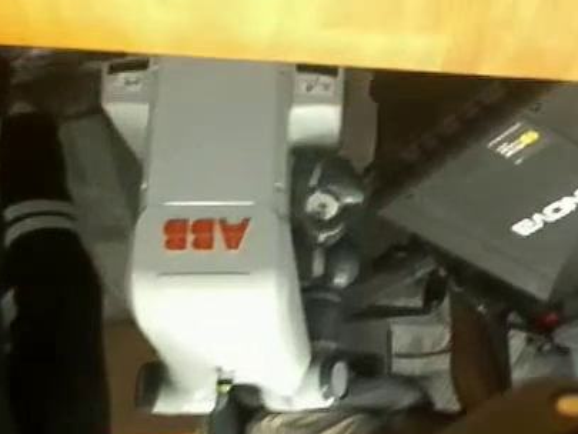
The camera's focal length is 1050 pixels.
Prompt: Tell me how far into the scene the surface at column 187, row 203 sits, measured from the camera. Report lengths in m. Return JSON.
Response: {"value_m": 1.61}

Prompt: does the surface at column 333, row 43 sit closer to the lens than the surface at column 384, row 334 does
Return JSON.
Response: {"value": true}

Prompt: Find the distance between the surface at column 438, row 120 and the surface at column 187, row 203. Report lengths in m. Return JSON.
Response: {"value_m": 0.41}

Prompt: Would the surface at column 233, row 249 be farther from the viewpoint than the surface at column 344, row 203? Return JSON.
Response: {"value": false}

